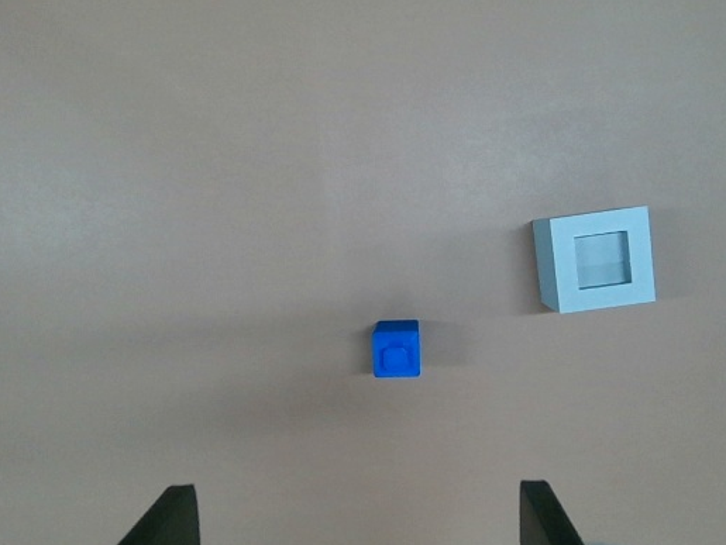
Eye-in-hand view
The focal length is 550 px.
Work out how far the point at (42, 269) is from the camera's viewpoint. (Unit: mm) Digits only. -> 633
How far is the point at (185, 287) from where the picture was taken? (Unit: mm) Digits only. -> 619
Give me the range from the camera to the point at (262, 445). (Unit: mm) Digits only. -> 624
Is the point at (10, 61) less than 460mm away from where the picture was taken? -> No
